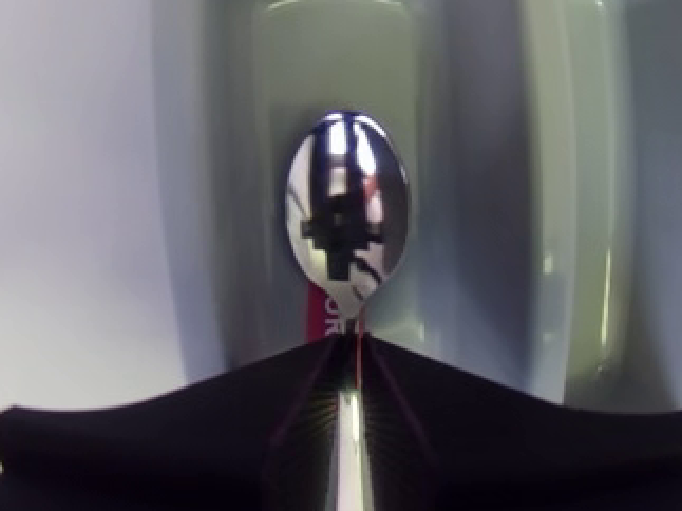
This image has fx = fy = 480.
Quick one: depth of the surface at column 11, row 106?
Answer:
~101 mm
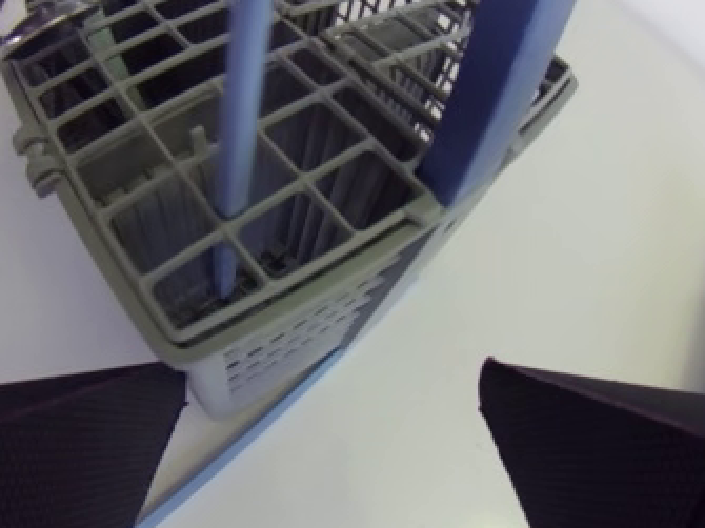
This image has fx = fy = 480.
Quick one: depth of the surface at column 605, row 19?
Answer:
~428 mm
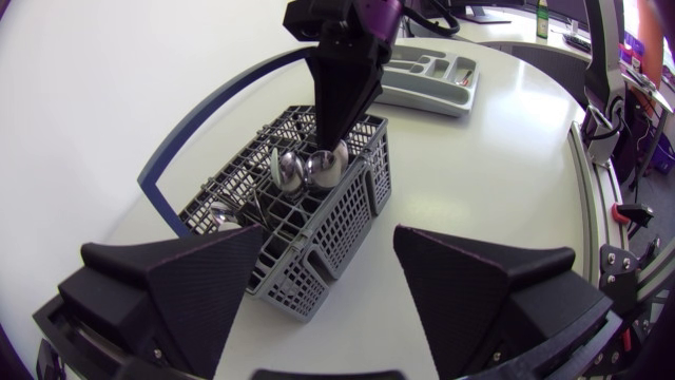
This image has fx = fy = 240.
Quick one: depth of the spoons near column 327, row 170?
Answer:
~188 mm
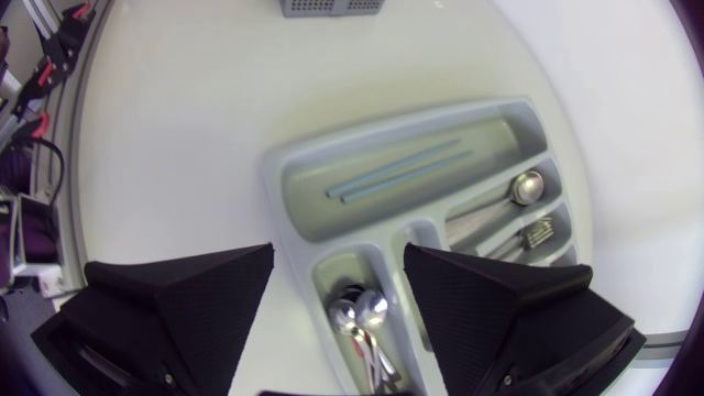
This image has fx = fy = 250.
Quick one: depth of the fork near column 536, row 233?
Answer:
~266 mm
